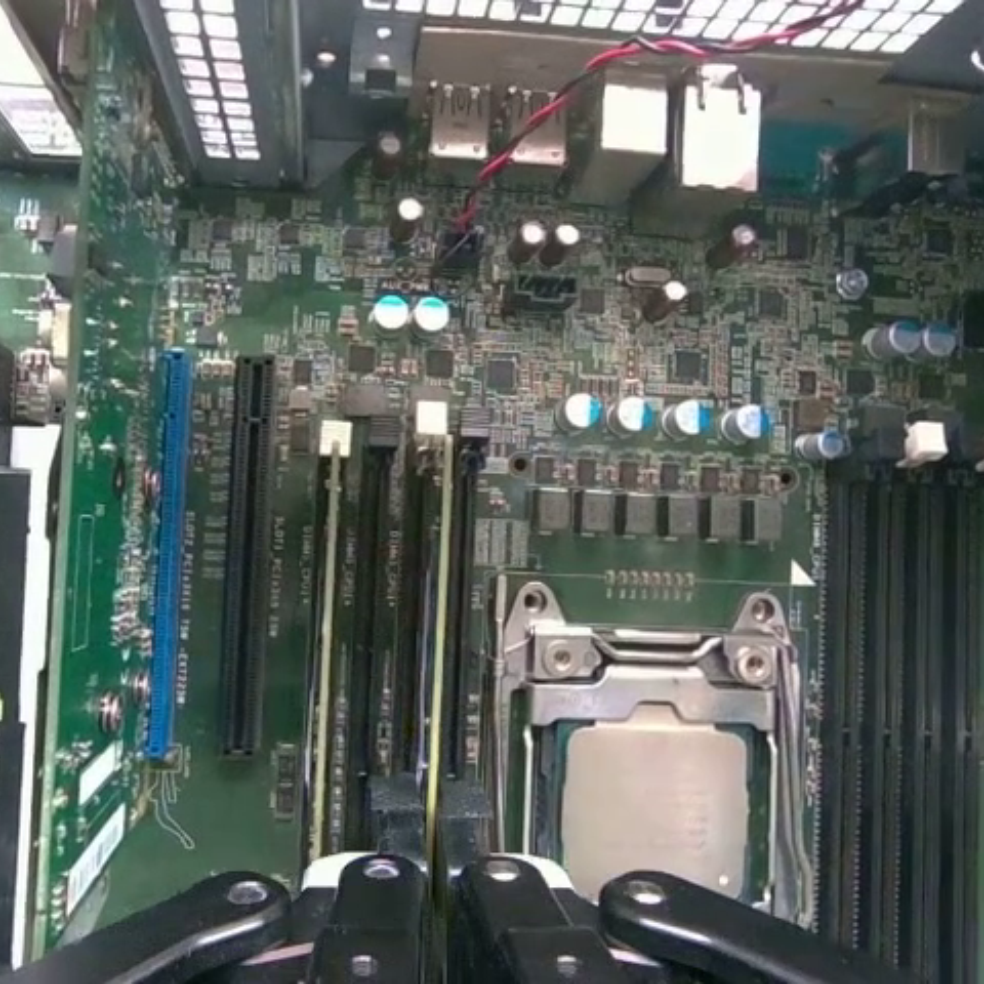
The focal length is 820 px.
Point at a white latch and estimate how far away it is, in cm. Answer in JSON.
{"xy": [431, 417], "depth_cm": 17.5}
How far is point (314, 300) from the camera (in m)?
0.194
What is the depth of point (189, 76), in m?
0.148
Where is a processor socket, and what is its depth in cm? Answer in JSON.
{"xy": [652, 802], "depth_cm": 18.6}
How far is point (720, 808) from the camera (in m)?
0.186
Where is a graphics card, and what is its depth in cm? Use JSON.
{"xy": [1, 780], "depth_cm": 11.7}
